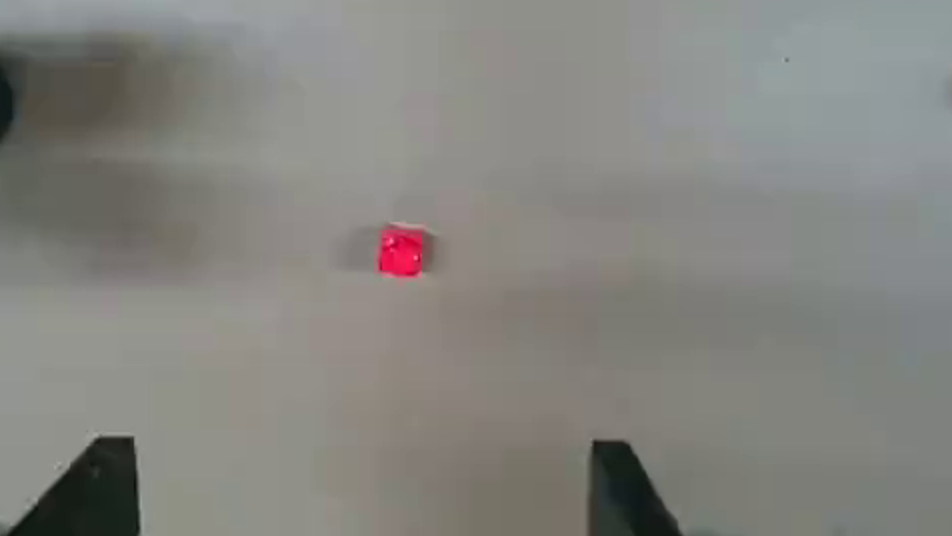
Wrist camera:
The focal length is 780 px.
Moving straight along its axis, the tool tip reaches the level of the small red block at [403, 245] after 415 millimetres.
